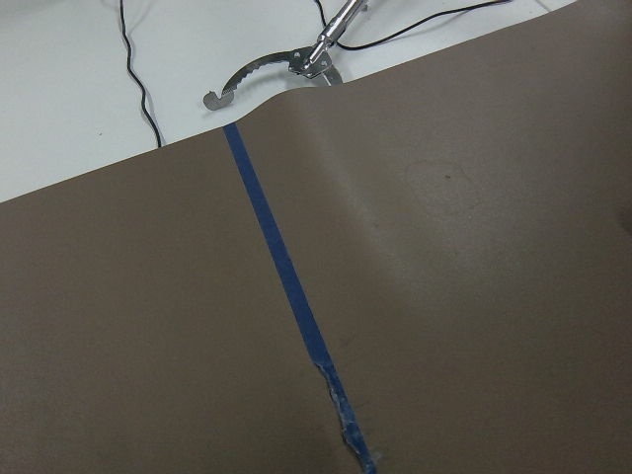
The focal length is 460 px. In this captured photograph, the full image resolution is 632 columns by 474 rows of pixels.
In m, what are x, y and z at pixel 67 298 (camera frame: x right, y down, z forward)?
(-0.156, 0.037, 0.288)

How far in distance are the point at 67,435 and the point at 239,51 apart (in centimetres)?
47.0

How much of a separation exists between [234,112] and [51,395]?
349mm

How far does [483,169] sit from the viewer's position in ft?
0.99

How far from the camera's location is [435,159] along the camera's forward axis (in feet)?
1.02

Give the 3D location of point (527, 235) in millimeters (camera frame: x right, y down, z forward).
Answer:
(125, -2, 273)

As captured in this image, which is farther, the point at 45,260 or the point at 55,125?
the point at 55,125

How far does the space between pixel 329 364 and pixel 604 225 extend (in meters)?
0.18

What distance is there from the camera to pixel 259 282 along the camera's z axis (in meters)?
0.28

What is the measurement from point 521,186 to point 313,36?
37.8 cm

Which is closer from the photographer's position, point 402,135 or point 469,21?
point 402,135

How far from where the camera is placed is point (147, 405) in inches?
9.71

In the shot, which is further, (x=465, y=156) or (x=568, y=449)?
(x=465, y=156)

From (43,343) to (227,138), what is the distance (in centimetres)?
18.2

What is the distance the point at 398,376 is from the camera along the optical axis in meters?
0.24

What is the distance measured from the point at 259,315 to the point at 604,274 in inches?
7.69

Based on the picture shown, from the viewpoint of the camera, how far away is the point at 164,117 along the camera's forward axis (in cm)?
52.1

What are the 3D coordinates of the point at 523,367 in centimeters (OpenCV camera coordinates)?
(10.5, 6.5, 23.3)

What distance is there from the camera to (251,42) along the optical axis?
1.889 feet

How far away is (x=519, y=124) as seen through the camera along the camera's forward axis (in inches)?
12.56

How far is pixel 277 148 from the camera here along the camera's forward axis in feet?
1.08

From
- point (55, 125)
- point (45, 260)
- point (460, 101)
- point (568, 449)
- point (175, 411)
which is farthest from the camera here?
point (55, 125)

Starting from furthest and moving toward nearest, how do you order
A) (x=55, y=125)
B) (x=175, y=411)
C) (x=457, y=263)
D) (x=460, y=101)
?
1. (x=55, y=125)
2. (x=460, y=101)
3. (x=457, y=263)
4. (x=175, y=411)
